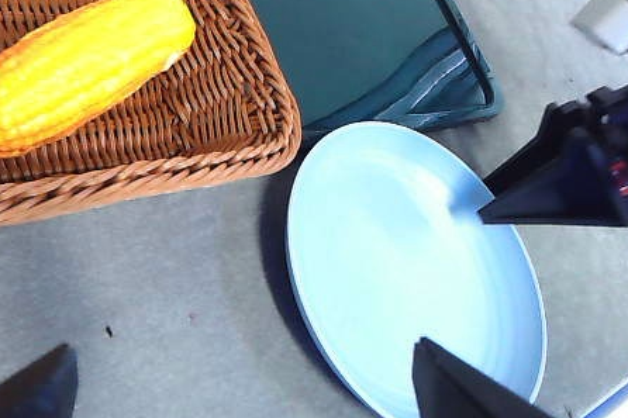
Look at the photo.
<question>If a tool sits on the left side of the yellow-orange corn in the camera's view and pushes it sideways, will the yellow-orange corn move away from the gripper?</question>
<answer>no</answer>
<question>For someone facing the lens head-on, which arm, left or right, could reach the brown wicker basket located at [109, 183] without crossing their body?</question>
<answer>right</answer>
